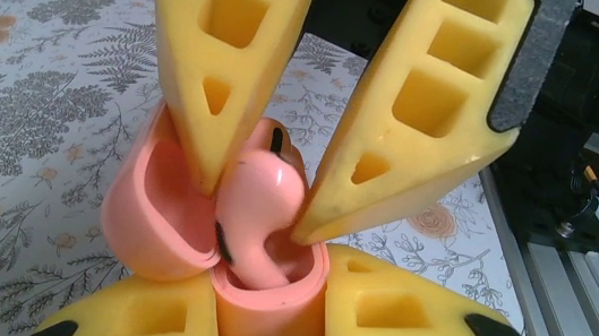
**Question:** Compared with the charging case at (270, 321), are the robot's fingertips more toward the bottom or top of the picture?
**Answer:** Top.

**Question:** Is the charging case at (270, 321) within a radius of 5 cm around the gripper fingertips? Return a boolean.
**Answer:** True

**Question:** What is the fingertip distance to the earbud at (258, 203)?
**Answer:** 2.7 cm.

